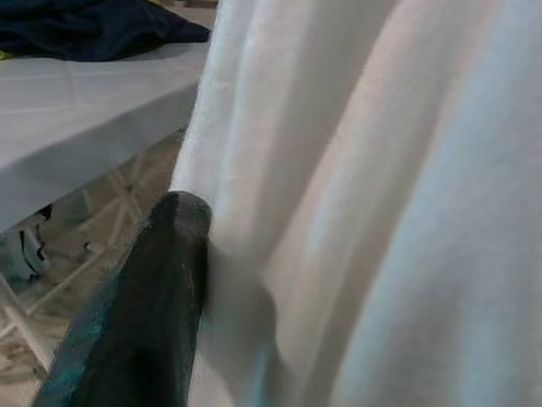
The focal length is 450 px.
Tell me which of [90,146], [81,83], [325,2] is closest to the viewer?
[325,2]

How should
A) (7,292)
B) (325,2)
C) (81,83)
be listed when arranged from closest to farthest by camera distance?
(325,2), (81,83), (7,292)

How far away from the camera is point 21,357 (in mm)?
1008

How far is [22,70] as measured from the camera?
490mm

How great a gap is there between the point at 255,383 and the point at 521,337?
49mm

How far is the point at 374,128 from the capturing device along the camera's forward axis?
71mm

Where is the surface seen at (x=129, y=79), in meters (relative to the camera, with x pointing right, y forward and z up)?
(-0.151, 0.461, 0.132)

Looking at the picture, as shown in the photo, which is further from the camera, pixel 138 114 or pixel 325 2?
pixel 138 114

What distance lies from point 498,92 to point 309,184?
36 millimetres

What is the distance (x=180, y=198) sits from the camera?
8.9cm

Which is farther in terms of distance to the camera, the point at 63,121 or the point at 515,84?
the point at 63,121

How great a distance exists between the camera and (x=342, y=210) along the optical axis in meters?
0.075

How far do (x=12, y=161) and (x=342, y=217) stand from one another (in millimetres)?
287

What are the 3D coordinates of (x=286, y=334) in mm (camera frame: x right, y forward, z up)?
(3, 85, -25)

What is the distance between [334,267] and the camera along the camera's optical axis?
0.252ft

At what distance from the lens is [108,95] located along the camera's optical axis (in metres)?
0.416

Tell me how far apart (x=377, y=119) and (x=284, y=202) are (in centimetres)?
2.4

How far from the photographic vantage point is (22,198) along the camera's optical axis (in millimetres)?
297

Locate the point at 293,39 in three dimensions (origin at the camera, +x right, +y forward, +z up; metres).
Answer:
(0.004, 0.074, 0.028)

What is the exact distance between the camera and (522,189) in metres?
0.075

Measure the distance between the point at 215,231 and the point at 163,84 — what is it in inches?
15.36

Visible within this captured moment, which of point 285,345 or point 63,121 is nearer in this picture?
point 285,345
